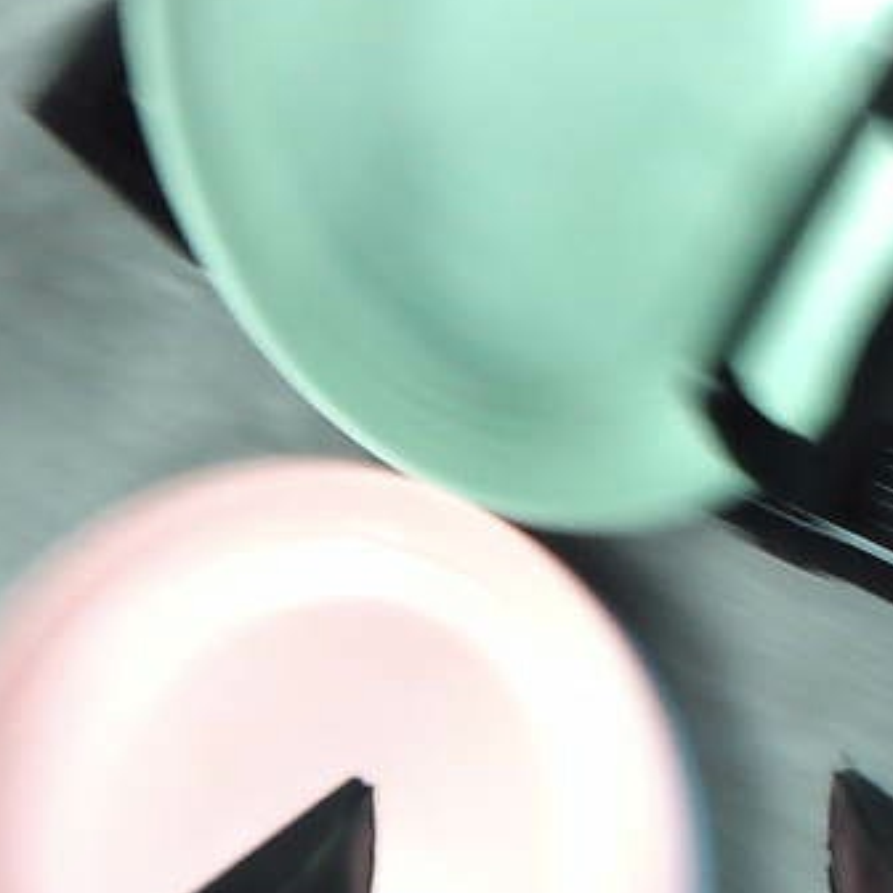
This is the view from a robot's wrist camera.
How far is the pink plate @ (285, 772) laterally from where the fingertips are? Use cm. Just the number. Positive means right.
Answer: -8.4
After going 40 cm forward, am I still short of the pink plate @ (285, 772)? Return a boolean.
Answer: false
